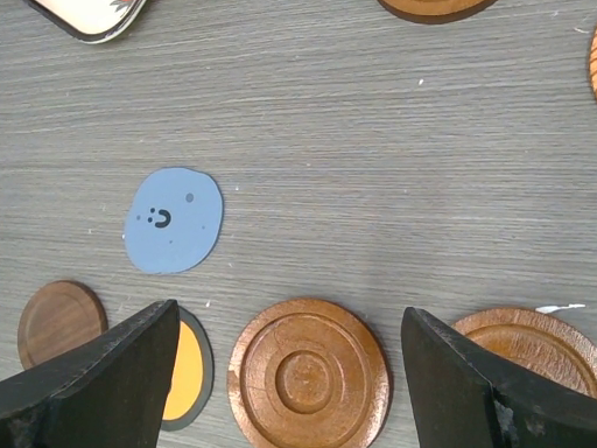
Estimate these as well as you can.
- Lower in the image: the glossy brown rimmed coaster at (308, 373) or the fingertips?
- the glossy brown rimmed coaster at (308, 373)
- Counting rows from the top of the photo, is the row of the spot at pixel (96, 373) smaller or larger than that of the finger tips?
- larger
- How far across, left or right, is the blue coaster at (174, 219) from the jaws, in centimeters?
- 8.9 centimetres to the left
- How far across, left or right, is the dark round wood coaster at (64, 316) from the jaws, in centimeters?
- 18.3 centimetres to the left
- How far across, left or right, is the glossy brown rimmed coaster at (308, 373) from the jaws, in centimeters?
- 1.1 centimetres to the right
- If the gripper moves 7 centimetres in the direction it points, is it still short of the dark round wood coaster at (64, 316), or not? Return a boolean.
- true
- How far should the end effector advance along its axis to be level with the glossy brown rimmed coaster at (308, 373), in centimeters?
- approx. 6.9 centimetres
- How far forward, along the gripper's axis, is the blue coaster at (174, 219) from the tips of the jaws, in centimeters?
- approx. 18.3 centimetres
